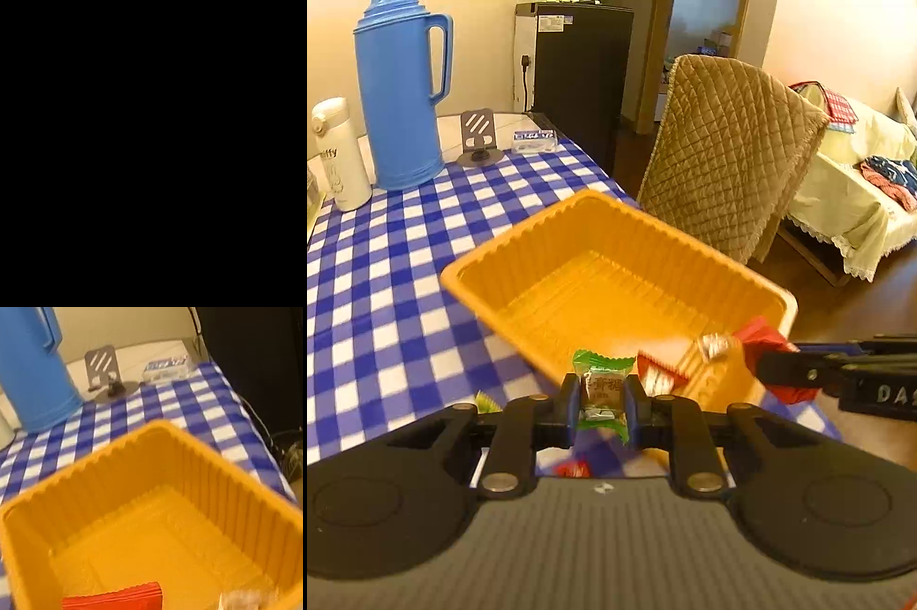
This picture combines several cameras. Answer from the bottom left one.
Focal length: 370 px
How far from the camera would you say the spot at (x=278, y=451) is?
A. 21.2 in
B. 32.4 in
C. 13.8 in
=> B
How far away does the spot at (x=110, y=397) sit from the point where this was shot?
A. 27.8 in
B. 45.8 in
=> A
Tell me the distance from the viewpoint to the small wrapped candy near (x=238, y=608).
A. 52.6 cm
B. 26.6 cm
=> B
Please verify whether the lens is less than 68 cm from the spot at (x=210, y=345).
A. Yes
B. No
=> B
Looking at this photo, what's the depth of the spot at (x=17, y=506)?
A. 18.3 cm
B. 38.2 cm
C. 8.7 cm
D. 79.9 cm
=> B
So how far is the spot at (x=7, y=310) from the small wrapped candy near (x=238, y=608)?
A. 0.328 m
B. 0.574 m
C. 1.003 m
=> B
